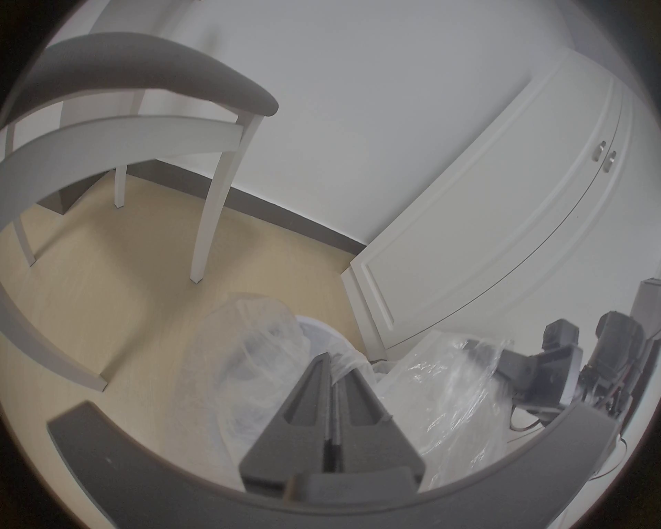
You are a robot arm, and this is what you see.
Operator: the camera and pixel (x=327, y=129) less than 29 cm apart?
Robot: No.
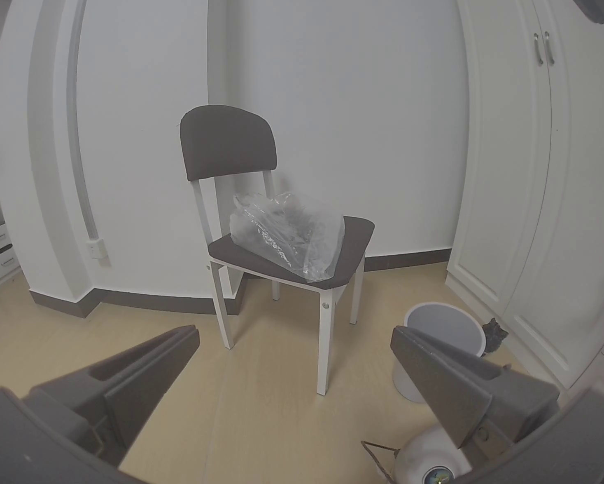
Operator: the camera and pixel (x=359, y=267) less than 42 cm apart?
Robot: No.
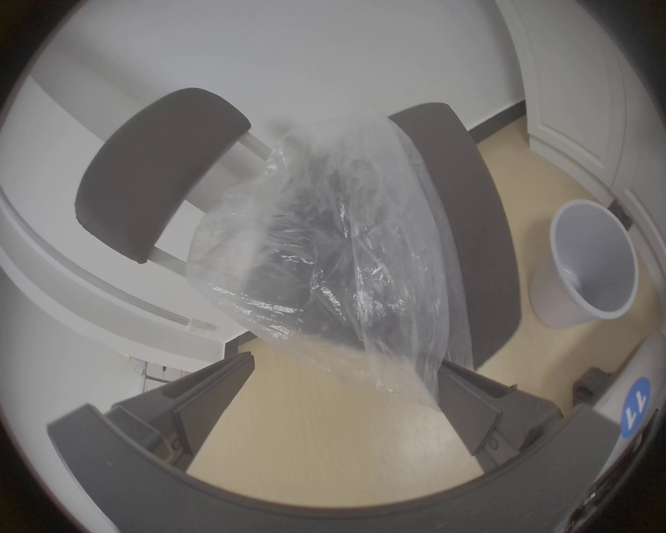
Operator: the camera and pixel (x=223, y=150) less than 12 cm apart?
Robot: No.
